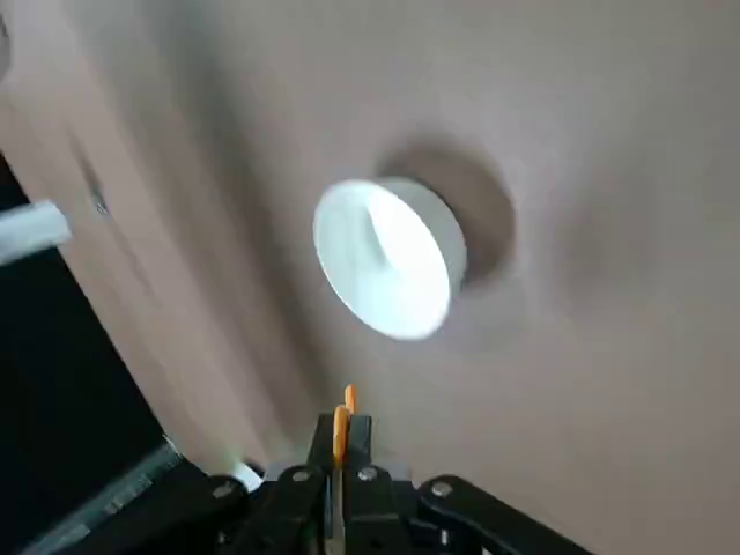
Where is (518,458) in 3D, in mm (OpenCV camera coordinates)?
(126, 153, 381)

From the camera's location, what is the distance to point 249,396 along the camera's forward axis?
71.8 centimetres

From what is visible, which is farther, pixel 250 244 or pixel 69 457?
pixel 69 457

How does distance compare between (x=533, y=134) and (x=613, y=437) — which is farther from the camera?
(x=613, y=437)

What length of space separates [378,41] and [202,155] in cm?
26.6

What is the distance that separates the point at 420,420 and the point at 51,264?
3.500 feet

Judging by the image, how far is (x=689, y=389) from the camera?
0.26 m

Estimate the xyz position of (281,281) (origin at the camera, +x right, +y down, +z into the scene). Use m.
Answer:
(-0.099, 0.002, 0.492)

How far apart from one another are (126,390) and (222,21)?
3.885 ft

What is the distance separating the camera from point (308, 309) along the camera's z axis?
0.48 meters

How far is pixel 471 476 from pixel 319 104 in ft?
1.21

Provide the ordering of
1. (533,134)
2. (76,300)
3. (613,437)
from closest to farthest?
(533,134)
(613,437)
(76,300)

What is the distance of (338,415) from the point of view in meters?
0.14

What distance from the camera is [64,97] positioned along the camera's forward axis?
0.64 meters

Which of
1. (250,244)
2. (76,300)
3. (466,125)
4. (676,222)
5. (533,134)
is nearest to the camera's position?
(676,222)

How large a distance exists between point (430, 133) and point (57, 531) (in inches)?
56.65

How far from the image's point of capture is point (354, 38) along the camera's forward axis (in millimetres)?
291

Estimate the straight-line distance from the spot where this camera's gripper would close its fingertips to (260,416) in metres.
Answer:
0.62

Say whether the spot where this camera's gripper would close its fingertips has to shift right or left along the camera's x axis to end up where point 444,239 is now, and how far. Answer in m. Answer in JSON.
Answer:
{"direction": "right", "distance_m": 0.056}

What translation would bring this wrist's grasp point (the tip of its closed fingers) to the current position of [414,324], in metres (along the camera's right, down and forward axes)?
(0.038, -0.024, 0.155)

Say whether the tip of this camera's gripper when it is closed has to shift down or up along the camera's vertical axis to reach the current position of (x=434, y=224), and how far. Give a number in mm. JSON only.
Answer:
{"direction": "up", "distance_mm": 89}

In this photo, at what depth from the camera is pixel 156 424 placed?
132.1 cm

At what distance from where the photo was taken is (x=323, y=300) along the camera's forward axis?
45.8 centimetres

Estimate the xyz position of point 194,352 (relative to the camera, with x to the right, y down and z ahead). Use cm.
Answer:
(-31.2, 12.8, 78.9)

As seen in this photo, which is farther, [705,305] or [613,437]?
[613,437]

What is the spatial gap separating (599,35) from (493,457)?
13.24 inches

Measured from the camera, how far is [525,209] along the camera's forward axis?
0.891 ft
